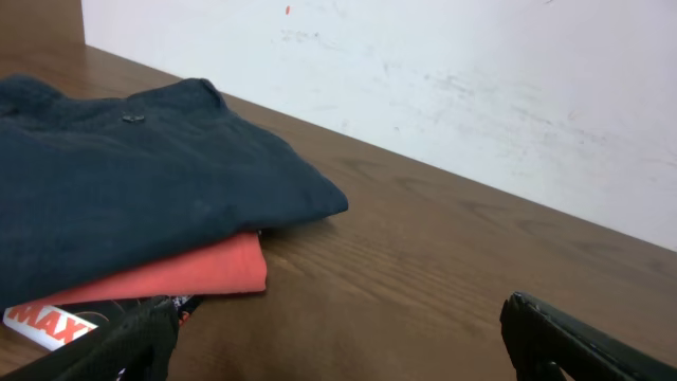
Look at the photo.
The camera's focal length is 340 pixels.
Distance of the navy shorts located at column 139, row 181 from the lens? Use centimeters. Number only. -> 21.3
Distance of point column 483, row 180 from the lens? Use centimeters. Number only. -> 61.5
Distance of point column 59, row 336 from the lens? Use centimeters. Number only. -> 20.5
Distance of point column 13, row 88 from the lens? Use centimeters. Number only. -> 27.4
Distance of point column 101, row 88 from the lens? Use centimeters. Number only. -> 49.7
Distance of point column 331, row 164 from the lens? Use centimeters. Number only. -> 51.4
